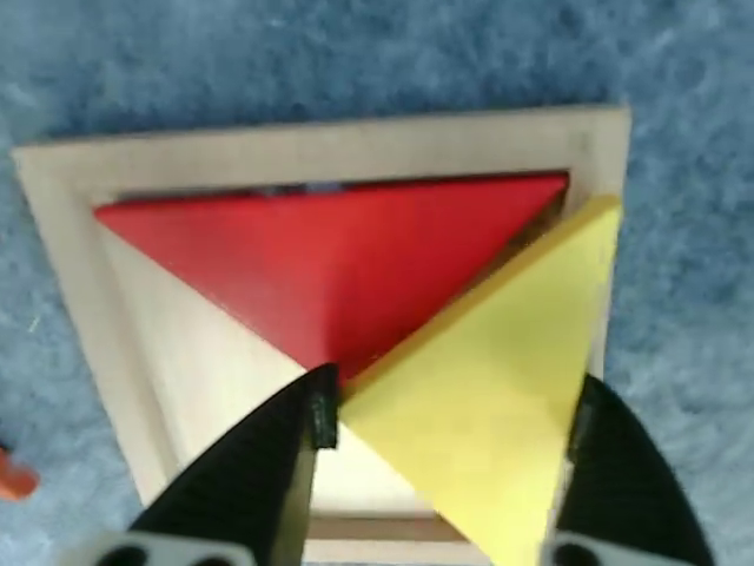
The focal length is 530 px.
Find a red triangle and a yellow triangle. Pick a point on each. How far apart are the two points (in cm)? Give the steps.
Red triangle: at (333, 276), depth ≈ 11.2 cm
Yellow triangle: at (467, 406), depth ≈ 10.9 cm
Difference in the image plane ≈ 3.8 cm
Depth difference = 11.2 − 10.9 = 0.3 cm
Straight-line distance = √(difference in the image plane² + depth difference²) = √(3.8² + 0.3²) = 3.8 cm
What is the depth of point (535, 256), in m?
0.098
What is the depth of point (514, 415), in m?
0.110
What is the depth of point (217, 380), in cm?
13.7
